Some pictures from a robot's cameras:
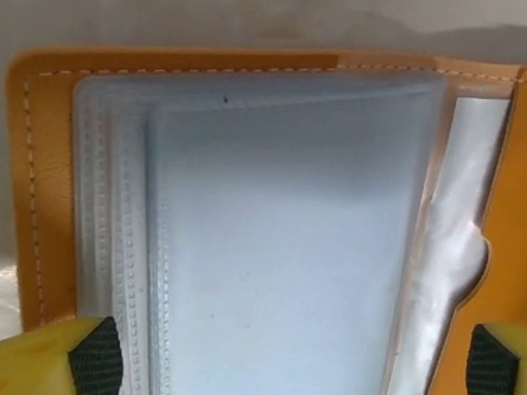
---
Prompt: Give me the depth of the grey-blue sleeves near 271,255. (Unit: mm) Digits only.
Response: 107

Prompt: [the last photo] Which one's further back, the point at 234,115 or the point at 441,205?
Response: point at 441,205

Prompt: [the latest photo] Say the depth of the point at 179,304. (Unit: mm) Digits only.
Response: 104

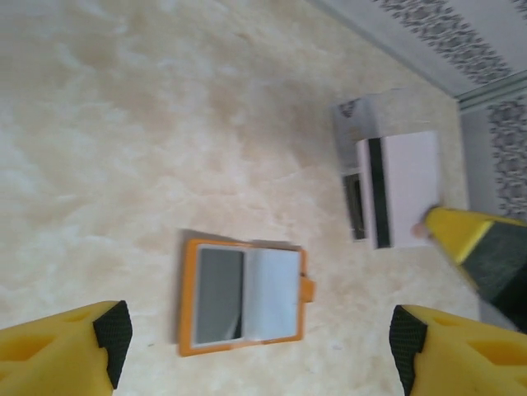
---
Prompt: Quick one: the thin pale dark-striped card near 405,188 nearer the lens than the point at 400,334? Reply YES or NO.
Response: NO

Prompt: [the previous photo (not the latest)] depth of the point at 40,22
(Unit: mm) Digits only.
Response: 91

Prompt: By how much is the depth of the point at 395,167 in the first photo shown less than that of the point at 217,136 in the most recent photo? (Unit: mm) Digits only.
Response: 241

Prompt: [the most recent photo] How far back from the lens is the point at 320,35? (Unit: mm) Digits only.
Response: 483

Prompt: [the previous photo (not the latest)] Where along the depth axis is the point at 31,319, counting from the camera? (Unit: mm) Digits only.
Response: 107

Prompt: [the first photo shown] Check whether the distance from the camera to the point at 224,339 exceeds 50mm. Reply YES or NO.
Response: YES

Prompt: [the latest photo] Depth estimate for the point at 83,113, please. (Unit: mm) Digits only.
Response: 275

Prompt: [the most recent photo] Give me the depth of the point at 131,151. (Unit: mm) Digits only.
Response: 295

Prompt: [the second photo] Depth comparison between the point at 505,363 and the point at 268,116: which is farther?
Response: point at 268,116

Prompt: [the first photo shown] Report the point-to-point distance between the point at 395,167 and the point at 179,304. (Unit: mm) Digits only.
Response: 49

